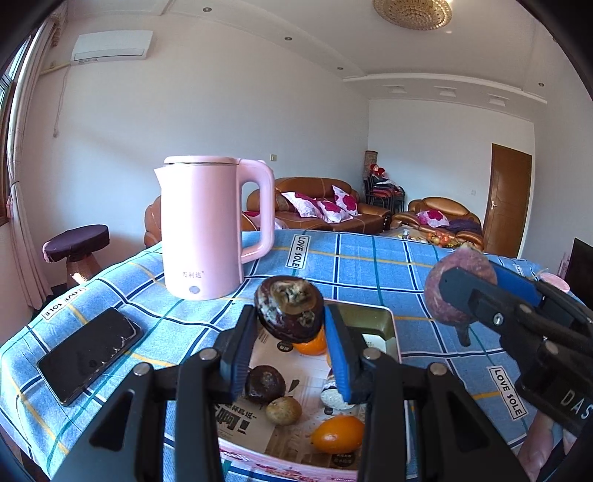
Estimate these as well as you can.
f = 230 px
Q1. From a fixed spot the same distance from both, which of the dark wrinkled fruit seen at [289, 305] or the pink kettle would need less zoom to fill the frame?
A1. The pink kettle

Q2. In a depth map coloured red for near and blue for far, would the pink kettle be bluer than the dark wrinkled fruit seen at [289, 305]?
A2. Yes

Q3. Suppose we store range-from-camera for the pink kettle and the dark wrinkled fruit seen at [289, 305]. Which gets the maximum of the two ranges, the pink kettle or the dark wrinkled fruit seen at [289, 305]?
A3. The pink kettle

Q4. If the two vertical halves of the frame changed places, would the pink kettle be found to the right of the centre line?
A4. Yes

